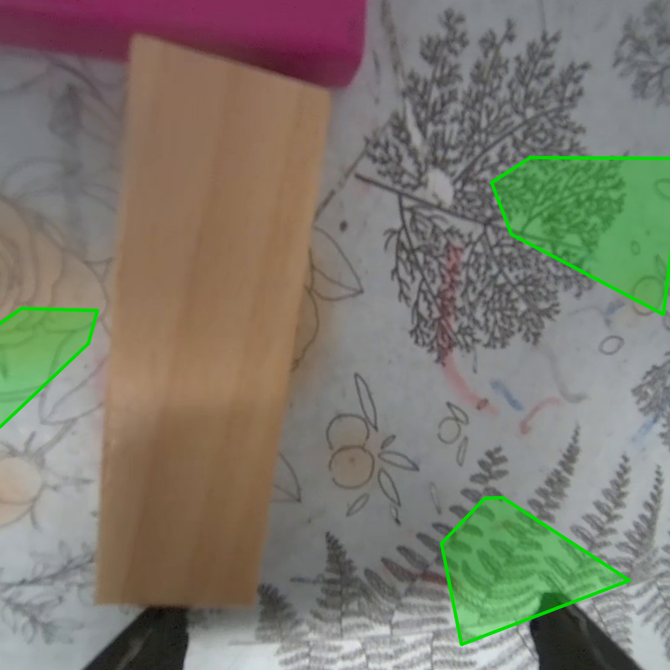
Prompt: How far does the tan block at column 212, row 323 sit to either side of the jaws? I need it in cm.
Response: 2.5 cm left

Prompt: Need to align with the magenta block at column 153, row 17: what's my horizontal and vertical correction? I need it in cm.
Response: 3.0 cm left and 10.3 cm up

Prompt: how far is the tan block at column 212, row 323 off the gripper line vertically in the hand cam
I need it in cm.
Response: 6.3 cm up

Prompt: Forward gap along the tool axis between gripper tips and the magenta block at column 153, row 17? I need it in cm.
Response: 1.1 cm

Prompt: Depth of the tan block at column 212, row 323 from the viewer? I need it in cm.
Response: 7.1 cm

